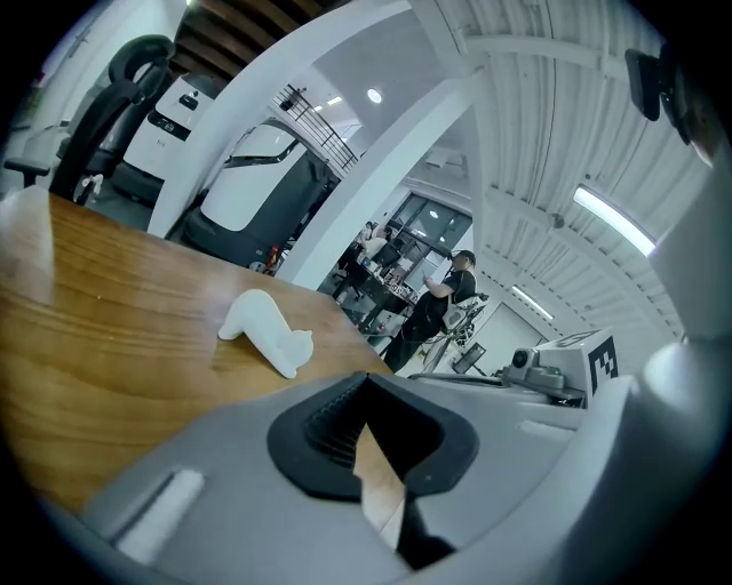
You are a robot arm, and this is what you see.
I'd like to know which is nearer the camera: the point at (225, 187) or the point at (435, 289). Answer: the point at (225, 187)
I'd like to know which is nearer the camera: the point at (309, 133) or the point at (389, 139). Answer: the point at (389, 139)
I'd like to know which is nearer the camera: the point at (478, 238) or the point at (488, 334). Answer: the point at (478, 238)
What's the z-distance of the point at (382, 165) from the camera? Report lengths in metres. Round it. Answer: 0.9m
